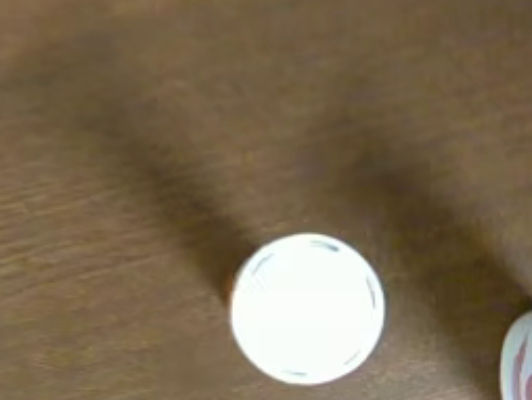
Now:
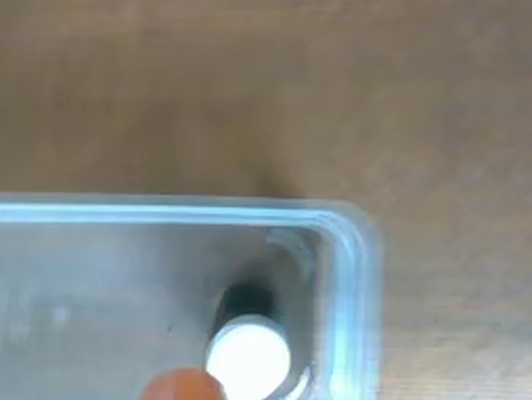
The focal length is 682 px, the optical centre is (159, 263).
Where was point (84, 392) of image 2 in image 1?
out of view
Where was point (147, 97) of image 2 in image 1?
out of view
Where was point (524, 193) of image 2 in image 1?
out of view
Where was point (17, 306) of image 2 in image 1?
out of view
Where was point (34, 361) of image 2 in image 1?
out of view
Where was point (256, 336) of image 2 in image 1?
out of view
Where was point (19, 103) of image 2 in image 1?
out of view
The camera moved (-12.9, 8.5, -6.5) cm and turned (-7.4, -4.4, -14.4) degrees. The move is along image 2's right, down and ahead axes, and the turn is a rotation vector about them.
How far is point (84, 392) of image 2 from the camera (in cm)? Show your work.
In image 1: out of view, so can't triangulate
Depth ≈ 40.3 cm
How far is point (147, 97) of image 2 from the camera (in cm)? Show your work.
In image 1: out of view, so can't triangulate
Depth ≈ 38.1 cm
